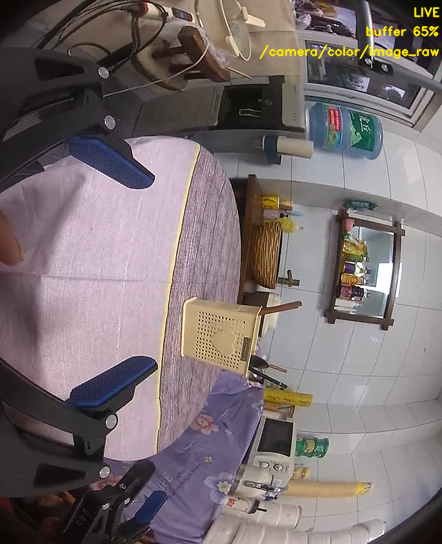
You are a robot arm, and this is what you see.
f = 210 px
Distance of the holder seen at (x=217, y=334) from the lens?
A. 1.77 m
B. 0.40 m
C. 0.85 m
B.

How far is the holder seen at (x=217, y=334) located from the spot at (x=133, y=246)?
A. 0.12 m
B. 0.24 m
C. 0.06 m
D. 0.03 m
B.

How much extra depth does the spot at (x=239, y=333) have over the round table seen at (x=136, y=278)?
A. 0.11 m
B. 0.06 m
A.

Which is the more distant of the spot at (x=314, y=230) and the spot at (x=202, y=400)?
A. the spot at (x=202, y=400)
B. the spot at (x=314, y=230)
B.

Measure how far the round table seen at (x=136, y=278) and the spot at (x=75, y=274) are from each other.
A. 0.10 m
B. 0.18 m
A.

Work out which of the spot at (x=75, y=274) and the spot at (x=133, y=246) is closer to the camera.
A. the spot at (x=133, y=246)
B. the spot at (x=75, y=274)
B.

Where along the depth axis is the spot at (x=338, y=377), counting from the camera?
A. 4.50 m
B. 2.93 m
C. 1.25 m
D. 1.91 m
C.

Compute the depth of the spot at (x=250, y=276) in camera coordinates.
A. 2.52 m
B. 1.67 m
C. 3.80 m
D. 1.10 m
D.

